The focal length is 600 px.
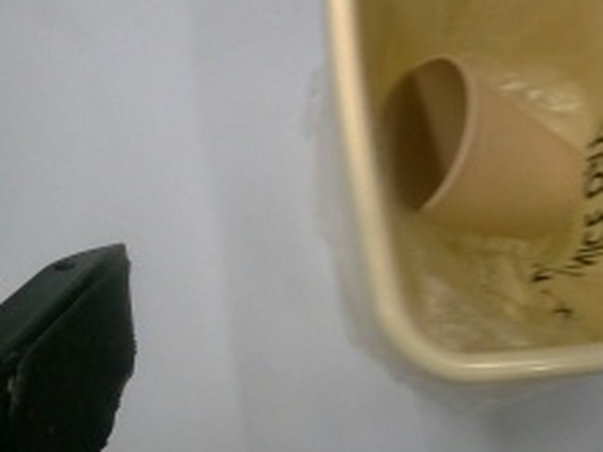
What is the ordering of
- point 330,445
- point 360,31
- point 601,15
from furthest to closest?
1. point 330,445
2. point 601,15
3. point 360,31

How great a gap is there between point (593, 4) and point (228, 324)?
23.1 cm

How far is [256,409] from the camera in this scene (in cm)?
30.8

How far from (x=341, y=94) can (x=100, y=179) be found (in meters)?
0.192

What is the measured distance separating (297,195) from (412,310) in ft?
0.539

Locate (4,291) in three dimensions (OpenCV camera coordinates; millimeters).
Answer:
(-159, 35, 318)

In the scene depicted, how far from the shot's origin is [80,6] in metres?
0.345

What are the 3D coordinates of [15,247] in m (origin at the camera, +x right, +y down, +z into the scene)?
(-0.154, 0.012, 0.322)

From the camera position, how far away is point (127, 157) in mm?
331

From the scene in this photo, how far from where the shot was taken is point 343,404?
30.8cm

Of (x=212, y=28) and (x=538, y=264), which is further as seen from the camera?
(x=212, y=28)

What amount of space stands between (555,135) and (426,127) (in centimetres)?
6.2

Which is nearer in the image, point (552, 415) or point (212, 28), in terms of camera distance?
point (552, 415)

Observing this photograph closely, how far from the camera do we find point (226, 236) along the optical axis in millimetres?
323

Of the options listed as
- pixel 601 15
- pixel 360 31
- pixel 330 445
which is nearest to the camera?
pixel 360 31

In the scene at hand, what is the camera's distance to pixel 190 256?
1.055 feet

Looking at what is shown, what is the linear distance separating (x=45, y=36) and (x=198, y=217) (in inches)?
5.37

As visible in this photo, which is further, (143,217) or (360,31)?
(143,217)

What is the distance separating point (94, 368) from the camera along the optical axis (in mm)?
74

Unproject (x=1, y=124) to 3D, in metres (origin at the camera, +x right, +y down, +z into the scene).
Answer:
(-0.166, -0.056, 0.334)

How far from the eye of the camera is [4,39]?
0.341m

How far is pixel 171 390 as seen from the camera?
31.0 cm

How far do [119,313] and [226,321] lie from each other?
24.1 cm
